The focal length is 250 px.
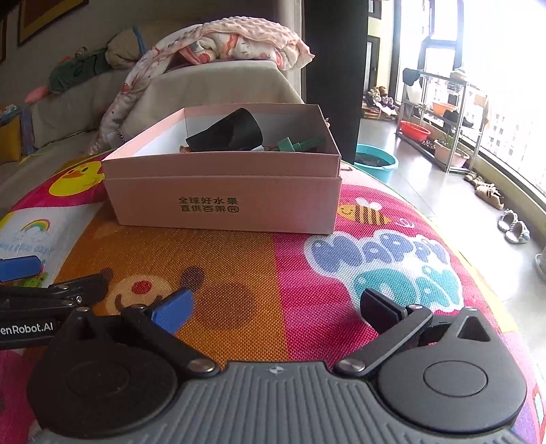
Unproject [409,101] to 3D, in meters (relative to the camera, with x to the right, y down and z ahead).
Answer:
(1.328, -1.283, 2.056)

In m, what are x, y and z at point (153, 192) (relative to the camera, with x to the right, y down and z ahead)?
(-0.098, -0.030, 0.185)

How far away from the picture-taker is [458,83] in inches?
51.11

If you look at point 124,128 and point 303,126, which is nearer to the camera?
point 303,126

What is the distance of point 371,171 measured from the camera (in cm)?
122.8

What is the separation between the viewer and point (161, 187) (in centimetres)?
18.2

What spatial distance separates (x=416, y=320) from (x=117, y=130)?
1.914 feet

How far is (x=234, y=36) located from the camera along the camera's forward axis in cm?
38.8

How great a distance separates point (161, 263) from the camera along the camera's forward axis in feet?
0.58

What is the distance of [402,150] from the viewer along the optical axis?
6.434 feet

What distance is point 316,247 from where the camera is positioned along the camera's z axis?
19.3 cm

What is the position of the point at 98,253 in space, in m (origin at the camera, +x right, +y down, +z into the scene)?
(-0.155, 0.021, 0.182)

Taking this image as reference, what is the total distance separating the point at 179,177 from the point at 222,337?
11.6cm

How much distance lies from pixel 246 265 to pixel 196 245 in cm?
4.6

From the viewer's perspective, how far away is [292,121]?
0.33 m

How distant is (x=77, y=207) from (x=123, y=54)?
3.114 ft

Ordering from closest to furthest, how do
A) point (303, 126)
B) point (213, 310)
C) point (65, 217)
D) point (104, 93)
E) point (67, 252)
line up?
point (213, 310)
point (67, 252)
point (65, 217)
point (303, 126)
point (104, 93)

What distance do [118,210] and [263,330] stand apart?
0.546 feet

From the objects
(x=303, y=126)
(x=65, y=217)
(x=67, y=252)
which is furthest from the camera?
(x=303, y=126)

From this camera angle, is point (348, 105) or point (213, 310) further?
point (348, 105)

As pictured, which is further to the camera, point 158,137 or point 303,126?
point 303,126

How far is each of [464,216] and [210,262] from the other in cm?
155.1

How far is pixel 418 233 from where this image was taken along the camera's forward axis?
214 mm
